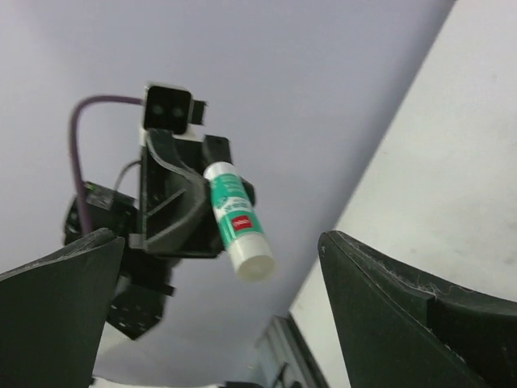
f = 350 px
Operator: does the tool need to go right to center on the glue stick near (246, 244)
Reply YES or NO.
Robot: YES.
